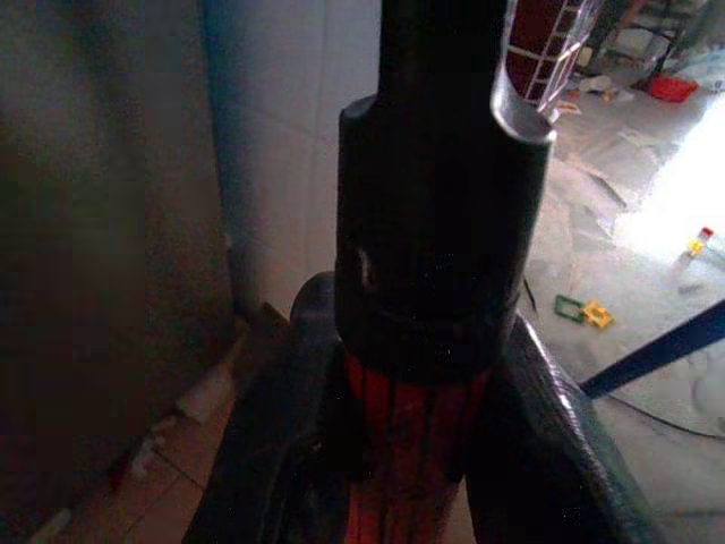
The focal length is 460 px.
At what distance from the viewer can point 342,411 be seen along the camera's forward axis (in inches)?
2.46

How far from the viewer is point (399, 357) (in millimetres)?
59

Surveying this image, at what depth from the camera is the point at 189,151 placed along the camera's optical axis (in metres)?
0.55

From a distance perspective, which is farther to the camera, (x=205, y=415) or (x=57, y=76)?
(x=205, y=415)

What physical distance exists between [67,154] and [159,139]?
101 mm

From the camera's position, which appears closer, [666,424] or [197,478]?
[197,478]

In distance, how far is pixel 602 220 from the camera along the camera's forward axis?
1.43 metres

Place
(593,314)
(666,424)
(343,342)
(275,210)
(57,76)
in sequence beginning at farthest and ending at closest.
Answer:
1. (593,314)
2. (666,424)
3. (275,210)
4. (57,76)
5. (343,342)

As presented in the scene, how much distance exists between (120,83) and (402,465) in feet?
1.60

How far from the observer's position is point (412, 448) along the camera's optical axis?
67 millimetres

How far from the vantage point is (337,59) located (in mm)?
510

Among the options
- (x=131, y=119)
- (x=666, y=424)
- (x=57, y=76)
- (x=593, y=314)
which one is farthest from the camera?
(x=593, y=314)

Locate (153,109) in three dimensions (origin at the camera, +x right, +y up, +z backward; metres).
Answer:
(-0.224, 0.171, -0.482)

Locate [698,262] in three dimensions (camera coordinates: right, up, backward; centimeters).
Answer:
(97.3, 3.0, -134.8)

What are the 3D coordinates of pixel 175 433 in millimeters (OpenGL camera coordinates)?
(-334, -281, -803)

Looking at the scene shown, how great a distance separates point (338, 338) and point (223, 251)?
2.207ft

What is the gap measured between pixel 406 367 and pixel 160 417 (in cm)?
84.2

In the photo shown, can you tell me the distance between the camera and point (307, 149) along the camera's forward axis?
0.61m

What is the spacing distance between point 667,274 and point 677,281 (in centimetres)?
3.0

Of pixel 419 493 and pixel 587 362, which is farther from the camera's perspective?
pixel 587 362

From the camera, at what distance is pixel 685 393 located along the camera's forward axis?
0.99 metres

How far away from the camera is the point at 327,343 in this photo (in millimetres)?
68

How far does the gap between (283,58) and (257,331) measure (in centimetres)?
50.8
